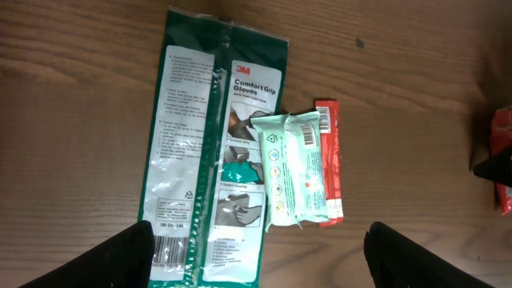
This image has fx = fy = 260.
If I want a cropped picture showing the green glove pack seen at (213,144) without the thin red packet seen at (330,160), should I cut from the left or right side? Right.
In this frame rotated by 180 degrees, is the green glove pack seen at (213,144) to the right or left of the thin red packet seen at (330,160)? Right.
